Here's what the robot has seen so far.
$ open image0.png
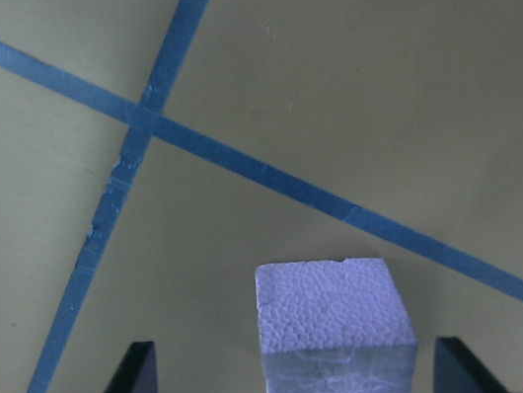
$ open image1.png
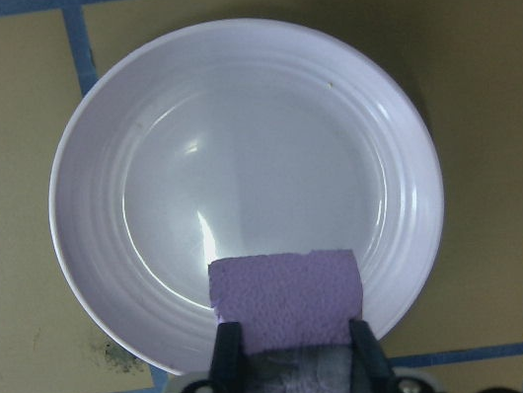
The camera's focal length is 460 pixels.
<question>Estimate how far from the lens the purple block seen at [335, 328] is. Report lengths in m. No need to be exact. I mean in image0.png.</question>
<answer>0.17 metres</answer>
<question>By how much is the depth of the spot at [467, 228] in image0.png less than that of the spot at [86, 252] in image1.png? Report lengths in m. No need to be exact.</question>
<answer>0.03 metres</answer>
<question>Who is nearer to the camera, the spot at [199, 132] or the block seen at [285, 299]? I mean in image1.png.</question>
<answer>the block seen at [285, 299]</answer>
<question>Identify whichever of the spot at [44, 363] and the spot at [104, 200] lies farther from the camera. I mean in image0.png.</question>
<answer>the spot at [44, 363]</answer>
